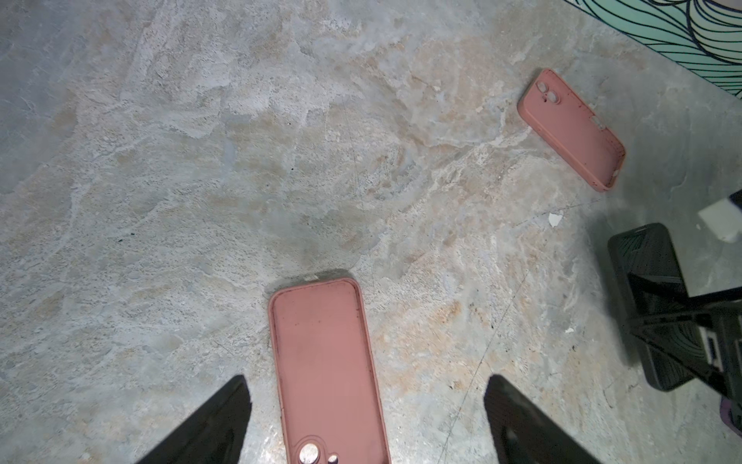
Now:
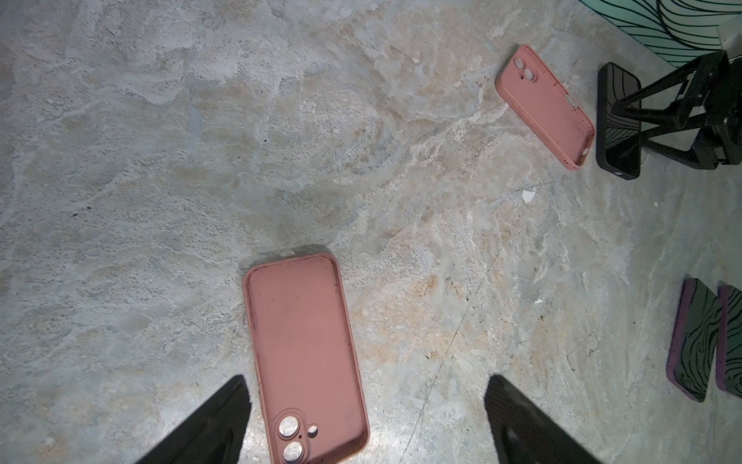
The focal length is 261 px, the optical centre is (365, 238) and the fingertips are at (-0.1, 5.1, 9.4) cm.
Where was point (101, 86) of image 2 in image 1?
[148, 123]
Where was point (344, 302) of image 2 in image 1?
[366, 327]
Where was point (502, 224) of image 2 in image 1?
[528, 248]
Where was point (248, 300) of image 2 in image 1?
[273, 323]
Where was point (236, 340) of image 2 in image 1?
[260, 363]
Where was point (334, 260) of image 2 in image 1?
[356, 284]
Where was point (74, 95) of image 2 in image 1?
[125, 132]
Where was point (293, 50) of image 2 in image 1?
[319, 84]
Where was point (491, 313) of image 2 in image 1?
[517, 342]
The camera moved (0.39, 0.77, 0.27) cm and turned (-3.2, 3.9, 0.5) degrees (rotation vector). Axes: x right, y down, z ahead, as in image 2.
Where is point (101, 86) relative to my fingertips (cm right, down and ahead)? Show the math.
Match in image 1: (148, 123)
Lens distortion: small
Corrected for the turn = (148, 123) rotated by (3.2, -3.9, -0.5) degrees = (108, 99)
Shift in y = 99 - 86 = 13 px
Pixels from centre = 99 - 238 = -139 px
Depth = (focal length * move down - pixels from centre * move ahead) / shift = (261 * 0.77 - (-139) * 0.27) / 13 = (200.97 - (-37.53)) / 13 = 238.5 / 13 = 18.3 cm
Right of the camera ~ -18.6 cm
Down from the camera ~ -10.1 cm
Offset = (right, down, depth) - fingertips = (-18.6, -10.1, 18.3) - (-0.1, 5.1, 9.4) = (-18.5, -15.2, 8.9) cm
Between the fingers? no
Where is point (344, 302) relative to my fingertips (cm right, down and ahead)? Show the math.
Match in image 1: (366, 327)
Lens distortion: small, but non-square pixels can throw off triangulation
Depth by eye ~ 21.4 cm
Right of the camera ~ -1.7 cm
Down from the camera ~ 4.9 cm
Offset = (right, down, depth) - fingertips = (-1.7, 4.9, 21.4) - (-0.1, 5.1, 9.4) = (-1.6, -0.2, 12.0) cm
Between the fingers? no
